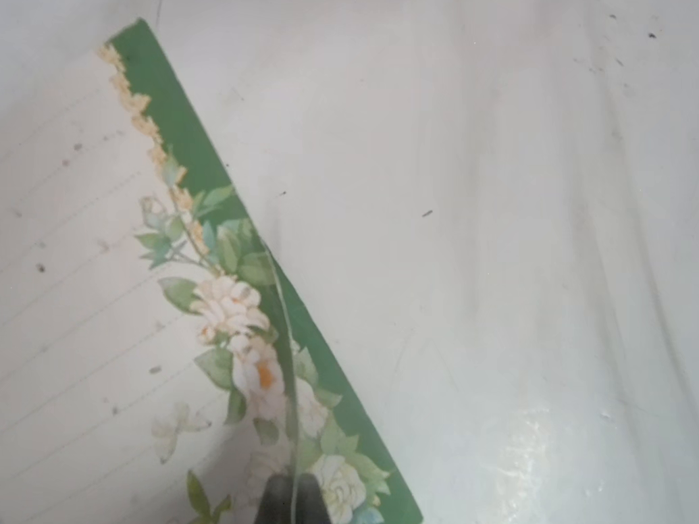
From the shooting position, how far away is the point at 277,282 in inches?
5.13

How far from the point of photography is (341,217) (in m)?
0.14

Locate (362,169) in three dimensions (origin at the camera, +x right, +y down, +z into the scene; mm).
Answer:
(3, -29, 149)

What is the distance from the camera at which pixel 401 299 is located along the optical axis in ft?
0.46

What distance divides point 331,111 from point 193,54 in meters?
0.05

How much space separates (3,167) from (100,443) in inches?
3.09

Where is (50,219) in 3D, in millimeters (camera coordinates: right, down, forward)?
(-84, -11, 118)

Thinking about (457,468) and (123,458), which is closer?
(123,458)

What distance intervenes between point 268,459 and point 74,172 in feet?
0.30

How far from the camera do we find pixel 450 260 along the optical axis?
14.9 cm

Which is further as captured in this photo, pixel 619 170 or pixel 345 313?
pixel 619 170

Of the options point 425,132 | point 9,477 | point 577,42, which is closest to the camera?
point 9,477

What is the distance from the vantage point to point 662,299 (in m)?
0.17

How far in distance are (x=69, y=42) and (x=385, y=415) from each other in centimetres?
14.6

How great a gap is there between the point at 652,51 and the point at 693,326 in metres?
0.11

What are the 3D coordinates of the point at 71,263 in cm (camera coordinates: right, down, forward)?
(-7.5, 0.0, 11.5)

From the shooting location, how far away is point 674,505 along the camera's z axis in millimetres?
146

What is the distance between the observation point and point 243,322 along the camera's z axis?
12.2 centimetres

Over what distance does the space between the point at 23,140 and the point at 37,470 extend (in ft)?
0.28

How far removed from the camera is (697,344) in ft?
0.54

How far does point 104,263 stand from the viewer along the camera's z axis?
0.12 m

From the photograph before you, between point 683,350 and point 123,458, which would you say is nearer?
point 123,458

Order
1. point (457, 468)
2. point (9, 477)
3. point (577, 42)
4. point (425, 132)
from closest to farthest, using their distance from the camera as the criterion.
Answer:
point (9, 477) < point (457, 468) < point (425, 132) < point (577, 42)
